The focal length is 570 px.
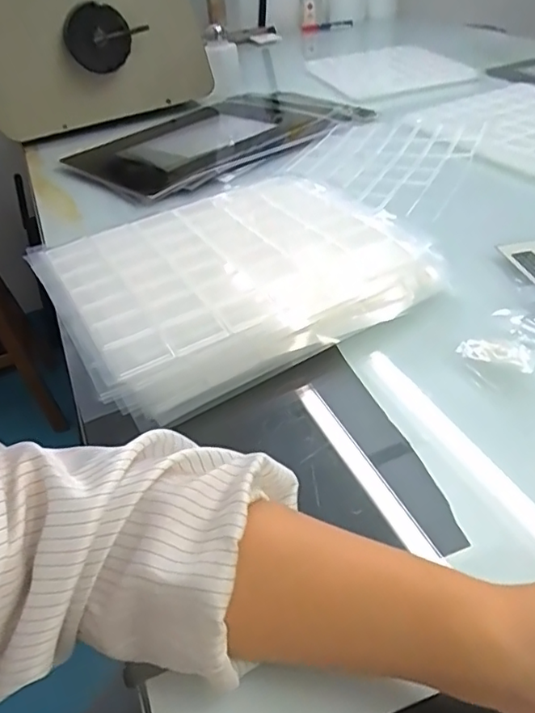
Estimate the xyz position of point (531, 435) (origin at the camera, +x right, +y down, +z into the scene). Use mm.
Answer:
(193, 58, 418)

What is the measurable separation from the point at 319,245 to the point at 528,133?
1.344 ft

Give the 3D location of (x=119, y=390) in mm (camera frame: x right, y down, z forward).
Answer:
(-100, 23, 387)

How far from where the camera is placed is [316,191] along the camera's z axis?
22.84 inches

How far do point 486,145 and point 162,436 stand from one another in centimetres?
62.0

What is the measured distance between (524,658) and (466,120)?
760 millimetres

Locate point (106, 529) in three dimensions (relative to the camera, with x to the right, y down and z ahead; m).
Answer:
(-0.069, 0.074, 0.244)

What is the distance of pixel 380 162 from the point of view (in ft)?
2.436

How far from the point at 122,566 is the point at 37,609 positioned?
3.7 cm

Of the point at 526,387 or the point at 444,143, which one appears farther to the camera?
the point at 444,143

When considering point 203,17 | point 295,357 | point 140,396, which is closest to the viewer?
point 140,396

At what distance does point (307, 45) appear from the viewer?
156.9 centimetres

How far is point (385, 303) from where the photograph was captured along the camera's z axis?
45.3cm

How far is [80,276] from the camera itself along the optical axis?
0.485 metres

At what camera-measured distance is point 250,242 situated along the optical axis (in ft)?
1.661

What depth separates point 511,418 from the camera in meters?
0.425

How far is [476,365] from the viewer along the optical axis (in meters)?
0.420

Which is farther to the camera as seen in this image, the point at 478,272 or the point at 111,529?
the point at 478,272

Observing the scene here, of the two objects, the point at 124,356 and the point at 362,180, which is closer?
the point at 124,356

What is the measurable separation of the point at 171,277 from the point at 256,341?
0.317ft

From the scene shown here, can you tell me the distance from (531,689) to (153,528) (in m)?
0.153

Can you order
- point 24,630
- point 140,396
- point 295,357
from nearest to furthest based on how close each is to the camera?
point 24,630 → point 140,396 → point 295,357

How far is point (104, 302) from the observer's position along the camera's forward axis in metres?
0.447
